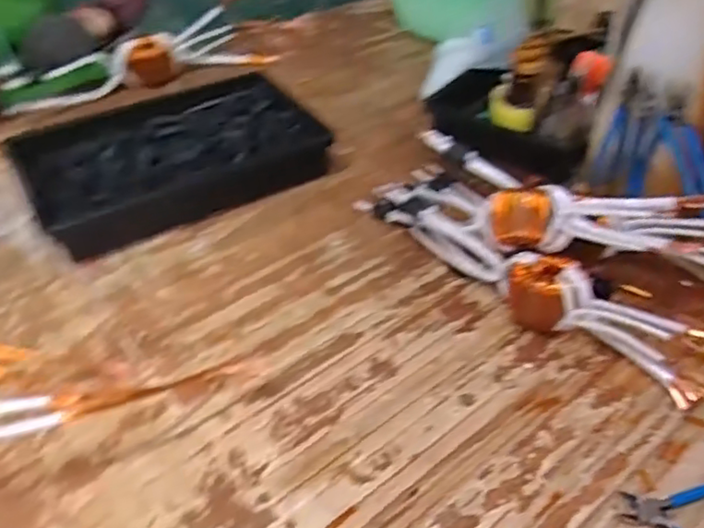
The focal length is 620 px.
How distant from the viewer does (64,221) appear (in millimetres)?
828

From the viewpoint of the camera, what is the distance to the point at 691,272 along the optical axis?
27.31 inches

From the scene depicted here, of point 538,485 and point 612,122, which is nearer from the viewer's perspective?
point 538,485

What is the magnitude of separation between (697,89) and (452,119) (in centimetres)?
42.5

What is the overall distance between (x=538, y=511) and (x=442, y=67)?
803 millimetres

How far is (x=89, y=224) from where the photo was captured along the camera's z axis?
830 mm

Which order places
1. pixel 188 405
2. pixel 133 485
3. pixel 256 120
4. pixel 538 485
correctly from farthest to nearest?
pixel 256 120 > pixel 188 405 > pixel 133 485 > pixel 538 485

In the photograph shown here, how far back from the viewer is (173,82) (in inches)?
47.66

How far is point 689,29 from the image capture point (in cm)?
60.8

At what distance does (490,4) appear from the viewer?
1162 millimetres

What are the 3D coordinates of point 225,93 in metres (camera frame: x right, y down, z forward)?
(-0.182, -0.257, 1.013)

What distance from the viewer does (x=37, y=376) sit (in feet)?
2.20

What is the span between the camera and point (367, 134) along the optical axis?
95.9 cm

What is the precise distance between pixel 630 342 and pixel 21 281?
69.8cm

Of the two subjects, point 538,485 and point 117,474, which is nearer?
point 538,485

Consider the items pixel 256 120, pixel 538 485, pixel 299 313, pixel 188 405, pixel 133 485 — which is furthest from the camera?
pixel 256 120

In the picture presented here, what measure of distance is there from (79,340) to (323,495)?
334 millimetres

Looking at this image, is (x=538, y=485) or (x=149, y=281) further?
(x=149, y=281)

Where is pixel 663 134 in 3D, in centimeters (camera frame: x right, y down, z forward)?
(36.0, -15.0, 67.4)

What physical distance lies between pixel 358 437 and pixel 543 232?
28.7cm

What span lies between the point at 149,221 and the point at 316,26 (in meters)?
0.59

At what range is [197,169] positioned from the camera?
89.6 centimetres

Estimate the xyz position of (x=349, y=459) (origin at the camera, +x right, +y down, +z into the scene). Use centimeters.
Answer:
(0.1, 17.7, 56.3)
